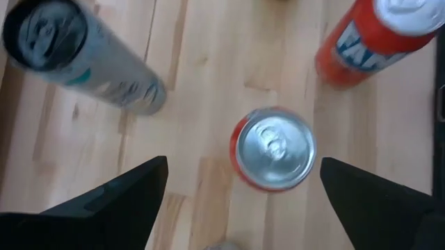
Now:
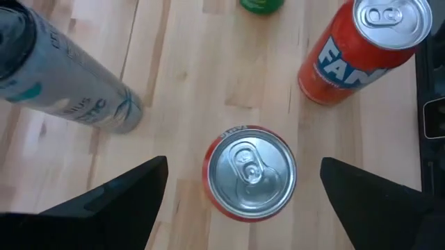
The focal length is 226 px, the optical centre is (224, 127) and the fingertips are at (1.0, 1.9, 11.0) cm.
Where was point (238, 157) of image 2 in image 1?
[264, 135]
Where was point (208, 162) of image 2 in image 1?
[237, 140]
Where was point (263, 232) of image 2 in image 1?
[280, 204]
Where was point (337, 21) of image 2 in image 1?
[359, 5]
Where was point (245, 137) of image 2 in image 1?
[269, 118]
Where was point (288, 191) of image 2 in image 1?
[308, 166]
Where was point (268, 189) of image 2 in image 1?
[290, 163]
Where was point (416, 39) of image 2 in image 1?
[436, 25]
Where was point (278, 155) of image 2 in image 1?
[299, 135]
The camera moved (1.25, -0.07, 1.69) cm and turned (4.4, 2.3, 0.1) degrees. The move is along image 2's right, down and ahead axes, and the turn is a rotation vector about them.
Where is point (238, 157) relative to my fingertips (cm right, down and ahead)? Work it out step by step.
Match in image 1: (264, 135)
Lens distortion: small
Without the rotation = (264, 135) rotated by (-4.4, -2.3, -0.1) degrees = (255, 152)
Shift in x = 255 - 238 = 17 px
Pixels from centre = 255 - 224 = 31 px
Depth = (focal length * move right - pixels from centre * move ahead) / shift = (226 * 1.25 - 31 * 1.69) / 17 = (282.5 - 52.39) / 17 = 230.11 / 17 = 13.5 cm
Right of the camera = (x - centre x) * depth / focal length = (238 - 224) * 13.5 / 226 = 0.8 cm
Down from the camera = (y - centre y) * depth / focal length = (157 - 127) * 13.5 / 226 = 1.8 cm
Offset = (right, down, depth) - fingertips = (0.8, 1.8, 13.5) - (1.0, 1.9, 11.0) = (-0.2, -0.1, 2.5) cm
Is that point where the fingertips would close? no
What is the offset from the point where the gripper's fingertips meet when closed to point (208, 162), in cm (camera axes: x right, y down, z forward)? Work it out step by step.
Match in image 1: (237, 140)
Lens distortion: small
Without the rotation = (237, 140) rotated by (-4.4, -2.3, -0.1) degrees = (228, 157)
Shift in x = 228 - 208 = 20 px
Pixels from centre = 228 - 224 = 4 px
Depth = (focal length * move right - pixels from centre * move ahead) / shift = (226 * 1.25 - 4 * 1.69) / 20 = (282.5 - 6.76) / 20 = 275.74 / 20 = 13.8 cm
Right of the camera = (x - centre x) * depth / focal length = (208 - 224) * 13.8 / 226 = -1.0 cm
Down from the camera = (y - centre y) * depth / focal length = (162 - 127) * 13.8 / 226 = 2.1 cm
Offset = (right, down, depth) - fingertips = (-1.0, 2.1, 13.8) - (1.0, 1.9, 11.0) = (-2.0, 0.2, 2.8) cm
Is that point where the fingertips would close? no
